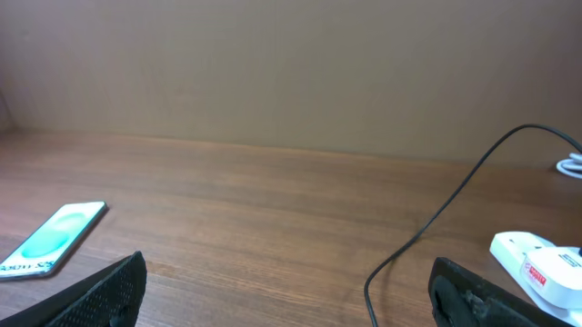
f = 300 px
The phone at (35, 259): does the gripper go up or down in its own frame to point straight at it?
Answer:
Down.
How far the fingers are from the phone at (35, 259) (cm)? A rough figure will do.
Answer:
41 cm.
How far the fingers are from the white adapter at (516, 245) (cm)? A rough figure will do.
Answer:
34 cm.
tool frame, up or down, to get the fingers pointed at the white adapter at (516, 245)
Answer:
Down.
